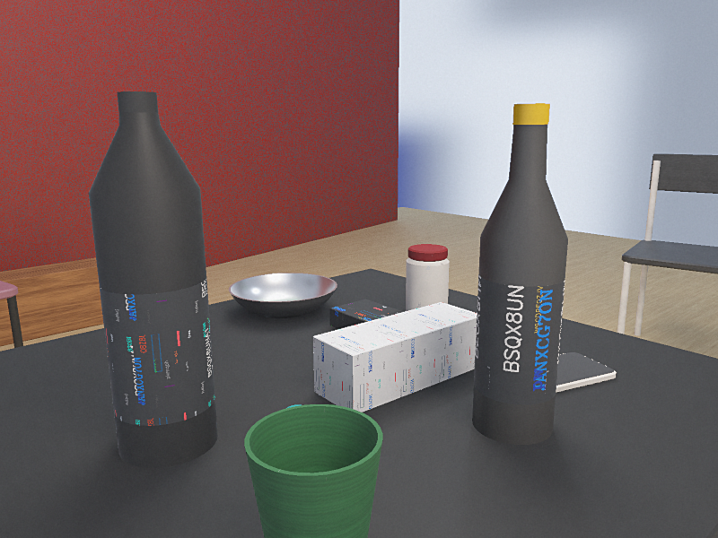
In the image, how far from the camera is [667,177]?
8.559 feet

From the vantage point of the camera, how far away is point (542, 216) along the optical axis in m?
0.498

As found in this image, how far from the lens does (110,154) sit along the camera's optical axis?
464mm

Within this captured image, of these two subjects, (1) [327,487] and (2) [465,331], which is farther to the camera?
(2) [465,331]

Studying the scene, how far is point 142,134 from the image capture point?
18.26 inches

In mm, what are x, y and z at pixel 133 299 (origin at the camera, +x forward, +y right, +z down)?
(469, -179, 24)

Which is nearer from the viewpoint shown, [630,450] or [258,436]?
[258,436]

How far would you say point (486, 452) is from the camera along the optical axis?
52.7 centimetres

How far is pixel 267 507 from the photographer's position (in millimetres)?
349

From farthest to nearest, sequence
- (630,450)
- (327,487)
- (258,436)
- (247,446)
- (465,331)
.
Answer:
(465,331), (630,450), (258,436), (247,446), (327,487)

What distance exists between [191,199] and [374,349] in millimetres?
234

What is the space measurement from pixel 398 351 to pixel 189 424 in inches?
8.71

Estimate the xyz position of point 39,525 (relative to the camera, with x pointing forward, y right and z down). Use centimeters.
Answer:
(43.4, -23.5, 18.9)

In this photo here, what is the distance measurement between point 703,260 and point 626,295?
31.0cm

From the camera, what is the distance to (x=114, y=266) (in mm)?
466

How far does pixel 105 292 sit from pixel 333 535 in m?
0.270

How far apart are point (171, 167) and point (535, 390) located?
1.197 ft

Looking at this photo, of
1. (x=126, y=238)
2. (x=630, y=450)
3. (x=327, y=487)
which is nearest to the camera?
(x=327, y=487)

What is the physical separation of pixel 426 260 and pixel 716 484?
0.448m

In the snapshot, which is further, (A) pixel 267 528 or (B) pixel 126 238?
(B) pixel 126 238

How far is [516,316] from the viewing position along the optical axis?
0.511m

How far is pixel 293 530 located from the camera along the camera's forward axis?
13.55 inches

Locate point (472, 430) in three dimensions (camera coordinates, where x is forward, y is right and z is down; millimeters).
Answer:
(564, 108, 155)
